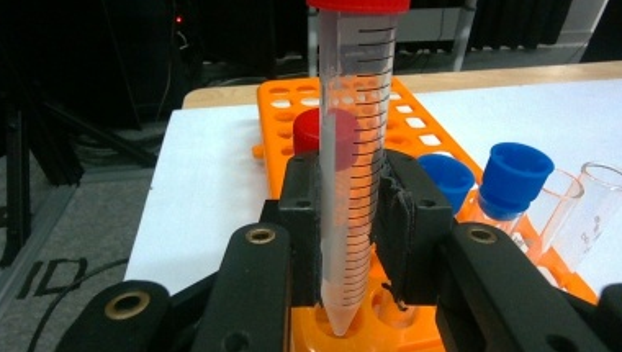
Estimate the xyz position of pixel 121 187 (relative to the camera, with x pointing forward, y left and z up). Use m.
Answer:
(1.235, 0.654, -0.039)

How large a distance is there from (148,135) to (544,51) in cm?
246.1

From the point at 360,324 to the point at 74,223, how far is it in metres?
1.230

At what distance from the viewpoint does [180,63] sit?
138.2 centimetres

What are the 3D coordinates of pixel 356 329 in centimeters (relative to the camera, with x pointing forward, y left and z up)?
(13.1, -1.6, -5.6)

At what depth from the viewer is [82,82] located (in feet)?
3.946

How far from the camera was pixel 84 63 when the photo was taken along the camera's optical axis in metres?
1.173

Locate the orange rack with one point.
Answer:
[450, 148]

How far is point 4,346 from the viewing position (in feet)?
2.662

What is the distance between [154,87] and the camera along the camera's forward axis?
1327 millimetres

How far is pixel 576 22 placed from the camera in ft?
7.458

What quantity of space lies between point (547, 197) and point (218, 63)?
2.098m

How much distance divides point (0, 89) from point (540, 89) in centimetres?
133.1

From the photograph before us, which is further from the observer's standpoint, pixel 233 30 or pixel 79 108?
pixel 233 30

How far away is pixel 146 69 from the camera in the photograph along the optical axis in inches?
50.57

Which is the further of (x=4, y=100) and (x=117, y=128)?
(x=117, y=128)

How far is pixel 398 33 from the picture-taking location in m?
1.714
